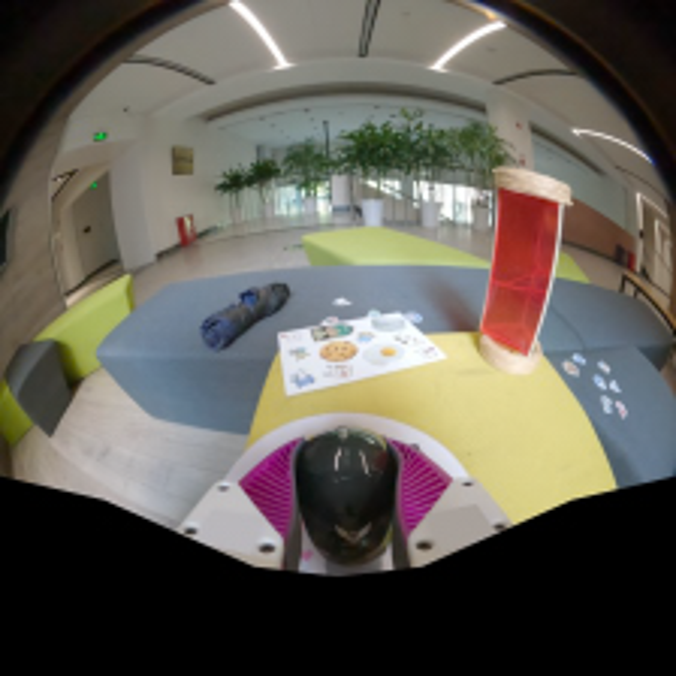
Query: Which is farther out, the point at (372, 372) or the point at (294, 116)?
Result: the point at (294, 116)
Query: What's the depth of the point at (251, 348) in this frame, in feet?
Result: 1.6 feet
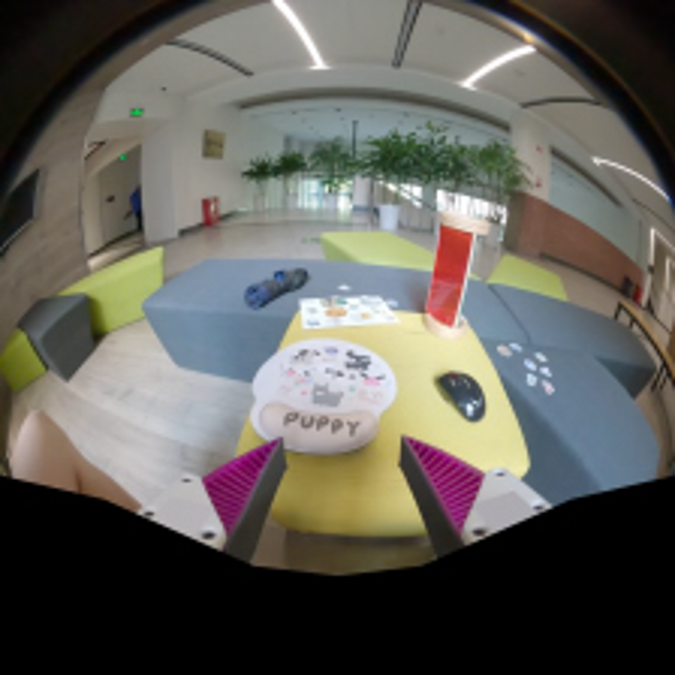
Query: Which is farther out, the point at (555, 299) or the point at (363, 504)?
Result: the point at (555, 299)
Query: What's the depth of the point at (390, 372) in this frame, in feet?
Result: 1.4 feet
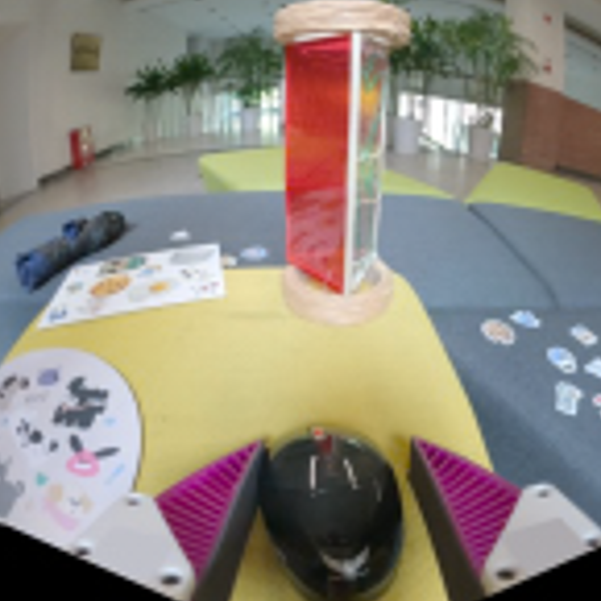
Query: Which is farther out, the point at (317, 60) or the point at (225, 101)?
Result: the point at (225, 101)
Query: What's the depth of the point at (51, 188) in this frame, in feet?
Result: 11.1 feet
